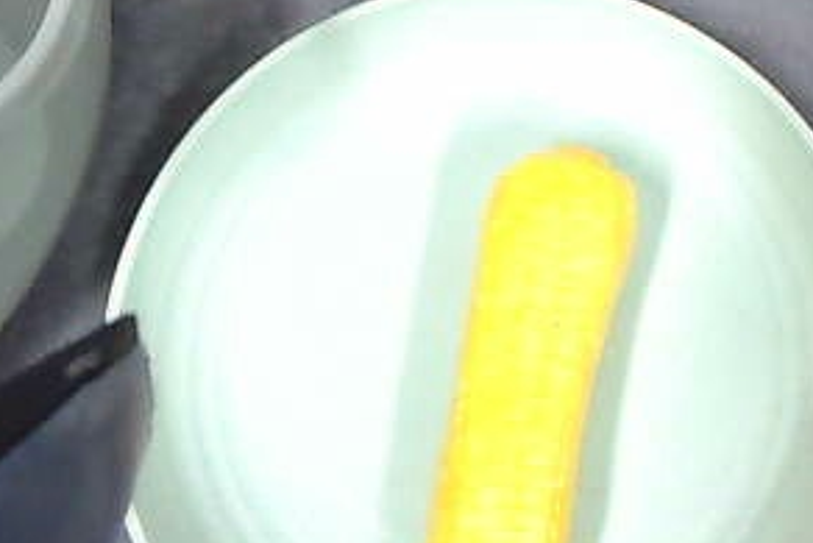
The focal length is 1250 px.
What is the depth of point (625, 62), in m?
0.354
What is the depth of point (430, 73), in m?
0.362
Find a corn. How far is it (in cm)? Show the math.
Location: (561, 221)
Edge pixels: (455, 409), (581, 432)
Size in pixels = sqrt((581 - 455)^2 + (432 - 409)^2) = 128 px
Real size ≈ 3.1 cm
Distance = focal length * real size / size in pixels = 1250 * 3.1 / 128 = 30.3 cm
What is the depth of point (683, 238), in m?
0.347
